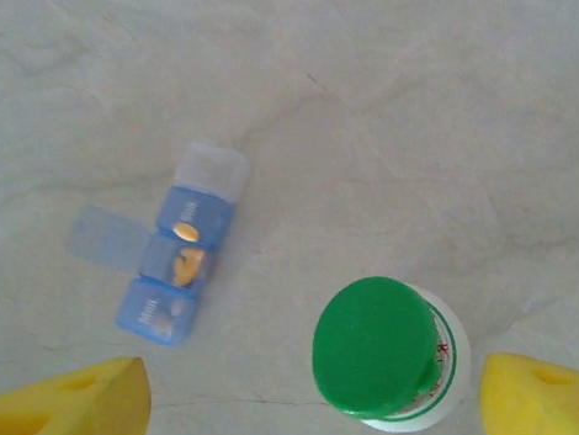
| the spot at [237, 398] distance from viewpoint | 26 cm. |
| depth at the spot at [307, 263] | 27 cm. |
| the spot at [40, 338] depth | 31 cm. |
| nearer item, the spot at [471, 301] vs the spot at [28, 46] | The spot at [471, 301]. |
